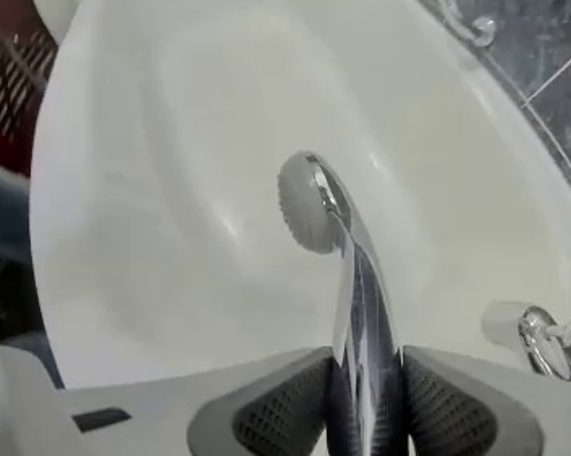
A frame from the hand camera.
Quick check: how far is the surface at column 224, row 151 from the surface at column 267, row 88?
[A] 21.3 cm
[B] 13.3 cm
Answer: [B]
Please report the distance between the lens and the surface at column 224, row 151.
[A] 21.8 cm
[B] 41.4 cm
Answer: [B]
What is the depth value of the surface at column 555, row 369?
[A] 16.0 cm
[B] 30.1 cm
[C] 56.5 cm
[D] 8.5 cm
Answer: [D]
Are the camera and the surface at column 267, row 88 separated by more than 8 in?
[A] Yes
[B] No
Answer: [A]
